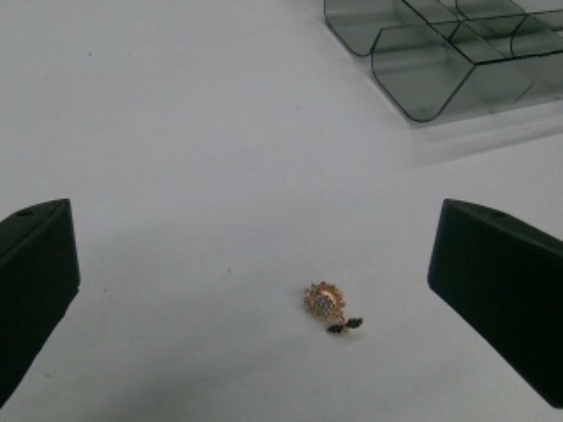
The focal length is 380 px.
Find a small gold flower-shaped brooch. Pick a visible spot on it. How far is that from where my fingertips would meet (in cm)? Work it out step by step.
Where the fingertips would meet: at (262, 218), depth ~ 11.2 cm
Small gold flower-shaped brooch: at (322, 294), depth ~ 14.1 cm
Forward = object depth - fingertip depth = 14.1 - 11.2 = 2.9 cm
Right of the fingertips ~ 2.5 cm
Down from the fingertips ~ 2.9 cm
Distance = sqrt(forward**2 + right**2 + down**2) = sqrt(2.9**2 + 2.5**2 + 2.9**2) = 4.8 cm
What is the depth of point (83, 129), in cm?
18.1
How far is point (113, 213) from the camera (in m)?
0.158
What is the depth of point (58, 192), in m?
0.160
